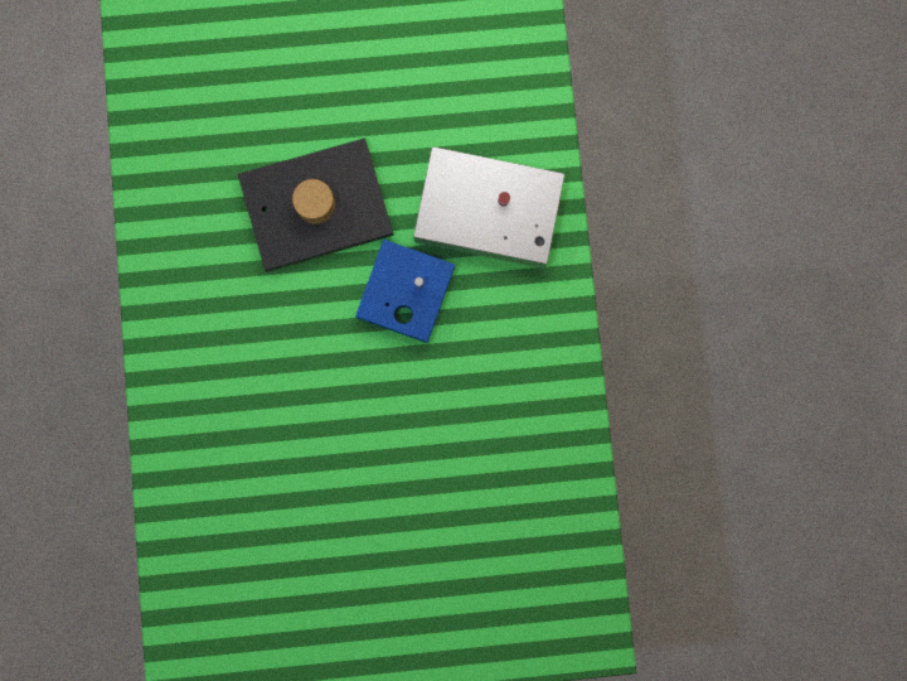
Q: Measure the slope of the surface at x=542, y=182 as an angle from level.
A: 0 deg
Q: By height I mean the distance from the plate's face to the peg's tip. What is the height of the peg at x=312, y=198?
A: 3.1 centimetres
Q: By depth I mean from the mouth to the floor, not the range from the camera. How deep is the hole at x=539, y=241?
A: 1.8 centimetres
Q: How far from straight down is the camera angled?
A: 5 deg
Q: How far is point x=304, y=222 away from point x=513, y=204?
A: 24.4 centimetres
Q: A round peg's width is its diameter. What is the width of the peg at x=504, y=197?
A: 1.4 centimetres
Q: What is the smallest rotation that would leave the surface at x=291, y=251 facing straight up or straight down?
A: 0 deg
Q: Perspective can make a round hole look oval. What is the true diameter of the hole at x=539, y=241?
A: 1.2 centimetres
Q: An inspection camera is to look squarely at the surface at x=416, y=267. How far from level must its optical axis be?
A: 90 deg
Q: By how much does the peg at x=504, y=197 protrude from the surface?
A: 1.3 centimetres
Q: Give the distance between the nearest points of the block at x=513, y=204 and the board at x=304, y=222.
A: 2.5 centimetres
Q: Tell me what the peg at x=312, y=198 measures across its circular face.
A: 4.5 centimetres
